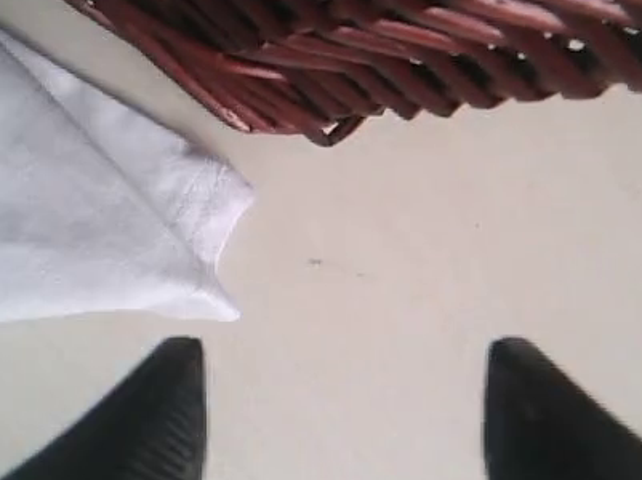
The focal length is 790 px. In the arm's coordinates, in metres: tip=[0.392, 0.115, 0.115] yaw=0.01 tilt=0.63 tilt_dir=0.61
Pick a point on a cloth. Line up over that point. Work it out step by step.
Cloth: at (5, 194)
Where the gripper would land: (100, 272)
Offset right in the image ≈ -0.027 m
Offset up in the image ≈ 0.023 m
Image right, in the arm's axes = (cos(yaw), sin(yaw)) = (cos(0.01), sin(0.01)) = (1.000, 0.010)
Image up, in the arm's axes = (-sin(yaw), cos(yaw)) = (-0.010, 1.000)
Move = offset right * image right + offset up * image up = -0.027 * (1.000, 0.010) + 0.023 * (-0.010, 1.000) = (-0.027, 0.023) m
Goal = tip + move = (0.392, 0.115) + (-0.027, 0.023) = (0.365, 0.138) m
Length of the move = sqrt((-0.027)^2 + 0.023^2) = 0.035 m
Lined up to begin with (within 0.02 m)? 0.035 >= 0.02, so no
